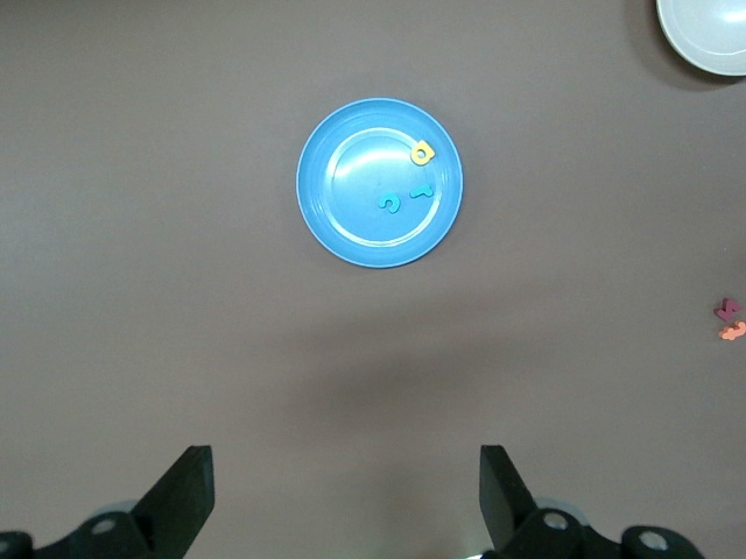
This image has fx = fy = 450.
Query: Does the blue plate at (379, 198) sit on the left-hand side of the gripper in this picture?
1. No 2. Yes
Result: 1
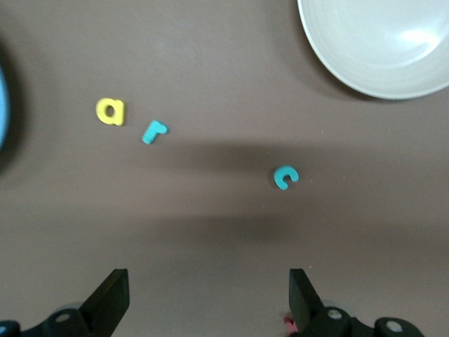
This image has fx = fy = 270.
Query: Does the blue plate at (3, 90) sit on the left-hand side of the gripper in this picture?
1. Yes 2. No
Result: 1
